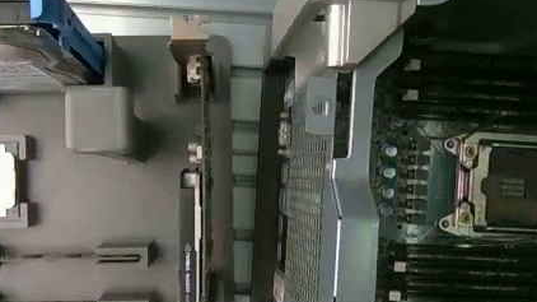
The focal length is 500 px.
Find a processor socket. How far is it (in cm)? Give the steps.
Location: (514, 177)
Endpoints: (509, 239), (515, 135)
Span in pixels = √((515 - 509)² + (239 - 135)²) = 104 px
True span ≈ 7.4 cm
Distance = focal length · true span / span in pixels = 500 · 7.4 / 104 = 35.6 cm
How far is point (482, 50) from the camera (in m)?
0.345
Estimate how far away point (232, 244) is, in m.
0.365
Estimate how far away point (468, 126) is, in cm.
35.1
